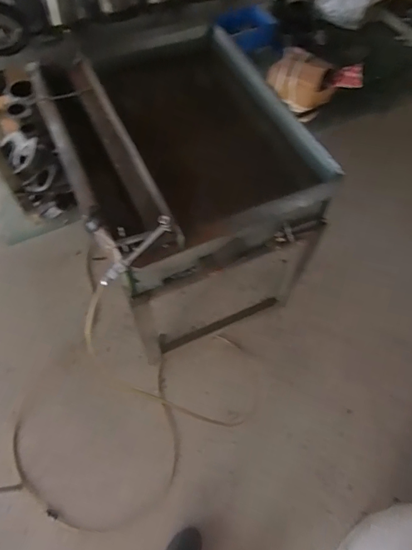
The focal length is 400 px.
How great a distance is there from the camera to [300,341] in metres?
1.474

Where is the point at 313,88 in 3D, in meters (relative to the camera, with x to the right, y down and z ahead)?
(0.569, -0.989, 2.073)

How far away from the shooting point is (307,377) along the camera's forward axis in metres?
1.473

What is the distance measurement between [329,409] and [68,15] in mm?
1578

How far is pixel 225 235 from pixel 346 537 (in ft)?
3.403

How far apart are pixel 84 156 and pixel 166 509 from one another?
1.107m

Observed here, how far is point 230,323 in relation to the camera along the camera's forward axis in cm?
151.1

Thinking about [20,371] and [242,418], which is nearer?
[242,418]

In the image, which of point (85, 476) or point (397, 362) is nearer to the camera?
point (85, 476)

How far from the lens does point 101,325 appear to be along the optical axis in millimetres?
1555

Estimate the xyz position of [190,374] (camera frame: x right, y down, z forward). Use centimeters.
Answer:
(-6.0, 36.8, 147.8)

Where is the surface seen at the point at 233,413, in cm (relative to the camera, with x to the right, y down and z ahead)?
(9.2, 47.3, 136.8)

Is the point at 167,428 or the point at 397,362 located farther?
the point at 397,362

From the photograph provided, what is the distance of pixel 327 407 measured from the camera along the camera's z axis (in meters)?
1.460

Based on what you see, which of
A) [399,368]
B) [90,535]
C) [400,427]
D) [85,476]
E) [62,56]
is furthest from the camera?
[399,368]

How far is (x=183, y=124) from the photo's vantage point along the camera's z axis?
1.351m

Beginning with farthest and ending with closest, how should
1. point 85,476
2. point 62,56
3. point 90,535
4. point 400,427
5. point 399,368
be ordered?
point 399,368, point 400,427, point 85,476, point 90,535, point 62,56

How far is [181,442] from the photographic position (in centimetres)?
137.9

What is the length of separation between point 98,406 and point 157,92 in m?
1.151

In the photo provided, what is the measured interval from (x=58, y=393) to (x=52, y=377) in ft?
0.232

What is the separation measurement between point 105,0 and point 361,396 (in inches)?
64.55

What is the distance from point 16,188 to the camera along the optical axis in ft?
5.451

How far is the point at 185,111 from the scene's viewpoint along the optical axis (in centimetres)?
137.6
